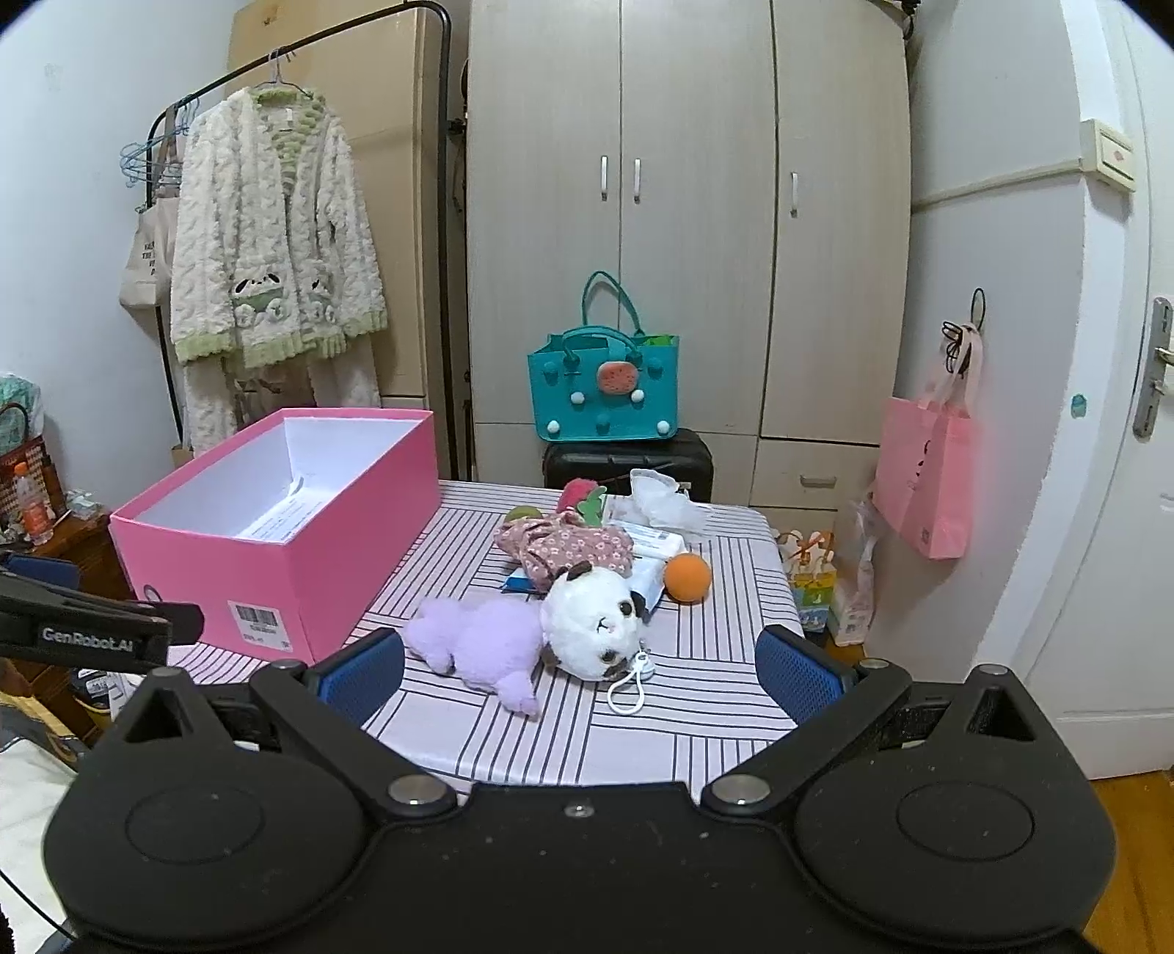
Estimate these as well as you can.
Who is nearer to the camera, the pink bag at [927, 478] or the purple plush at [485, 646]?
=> The purple plush
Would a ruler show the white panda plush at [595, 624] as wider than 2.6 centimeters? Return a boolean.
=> True
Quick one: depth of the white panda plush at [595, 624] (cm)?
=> 33.5 centimeters
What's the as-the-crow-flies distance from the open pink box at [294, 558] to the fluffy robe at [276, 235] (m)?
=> 0.966 meters
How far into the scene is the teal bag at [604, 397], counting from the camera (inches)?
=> 42.9 inches
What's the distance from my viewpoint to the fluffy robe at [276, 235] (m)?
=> 0.917 meters
